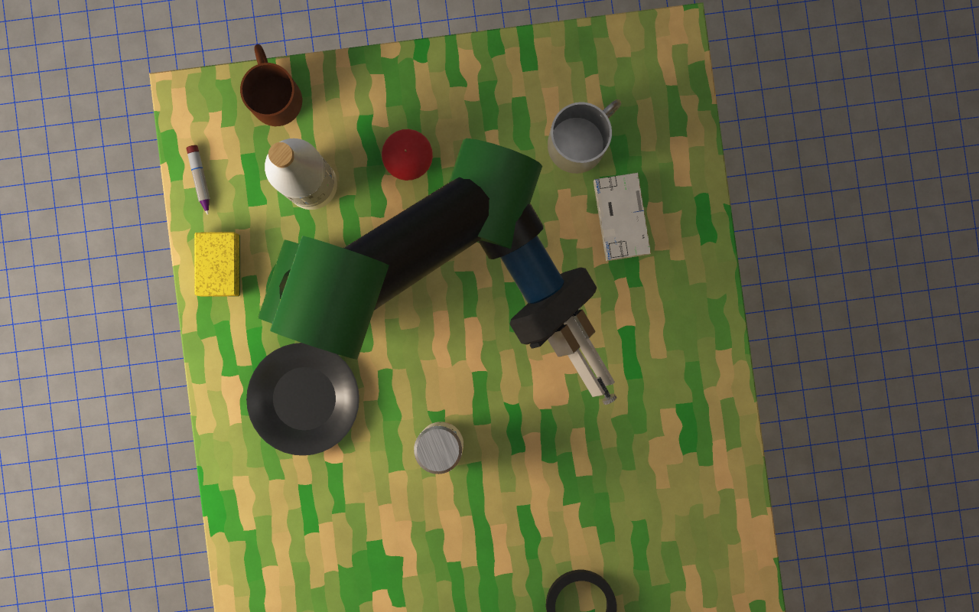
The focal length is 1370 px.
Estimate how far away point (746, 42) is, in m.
2.688
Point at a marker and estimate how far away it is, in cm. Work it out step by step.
Location: (199, 177)
Opposite edges: (191, 145), (207, 214)
Apparent size = sqrt((207 - 191)^2 + (214 - 145)^2) = 71 px
True size: about 10.2 cm
Distance from the camera = focal length * true size / apparent size = 1370 * 10.2 / 71 = 196.8 cm
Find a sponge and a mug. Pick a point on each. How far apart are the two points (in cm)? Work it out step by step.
Sponge: at (217, 265), depth: about 196.8 cm
Mug: at (580, 136), depth: about 200.9 cm
Gap across the image: about 55.7 cm
Depth gap = 200.9 - 196.8 = 4.1 cm
Straight-line distance = sqrt(gap across the image^2 + depth gap^2) = sqrt(55.7^2 + 4.1^2) = 55.9 cm
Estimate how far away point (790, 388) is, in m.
2.665
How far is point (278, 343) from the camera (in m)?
2.002
